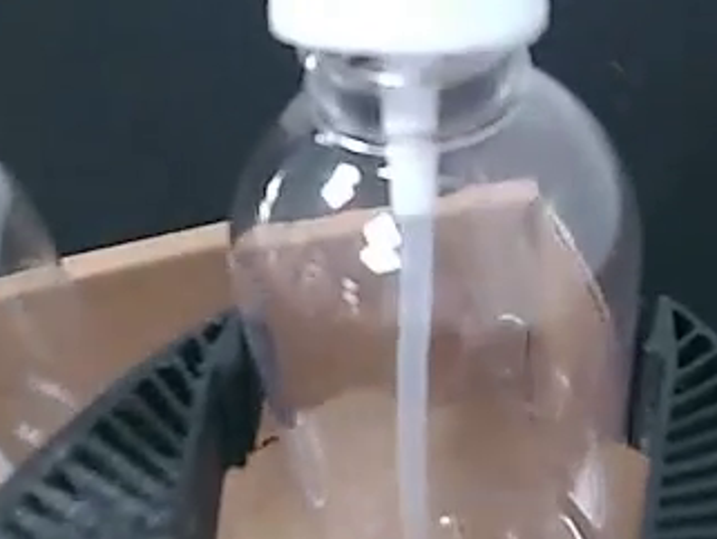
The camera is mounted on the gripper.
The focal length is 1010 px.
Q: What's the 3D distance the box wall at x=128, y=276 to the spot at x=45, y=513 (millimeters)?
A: 56 mm.
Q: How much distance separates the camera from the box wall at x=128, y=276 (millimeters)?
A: 146 mm.
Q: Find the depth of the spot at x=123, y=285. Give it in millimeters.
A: 146 mm.
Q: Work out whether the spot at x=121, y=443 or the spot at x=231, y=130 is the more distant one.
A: The spot at x=231, y=130.
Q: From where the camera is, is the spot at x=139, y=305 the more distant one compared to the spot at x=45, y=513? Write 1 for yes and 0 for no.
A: 1
